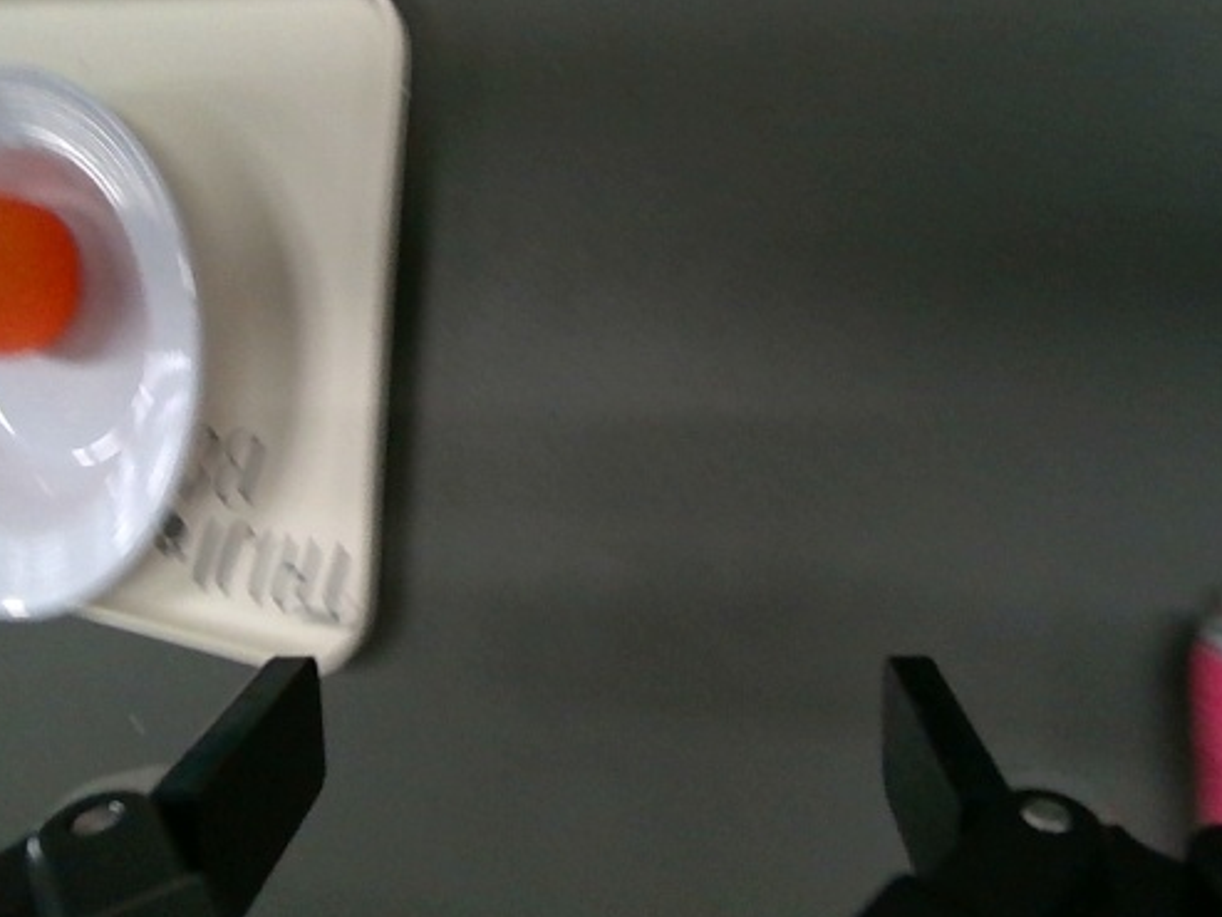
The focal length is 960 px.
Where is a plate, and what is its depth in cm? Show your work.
Pixel: (21, 477)
Edge pixels: (23, 70), (23, 618)
Apparent size = 618 − 70 = 548 px
True size ≈ 24.0 cm
Distance from the camera = focal length × true size / apparent size = 960 × 24.0 / 548 = 42.0 cm
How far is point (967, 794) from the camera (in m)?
0.113
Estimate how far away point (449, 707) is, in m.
0.355
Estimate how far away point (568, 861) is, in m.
0.339
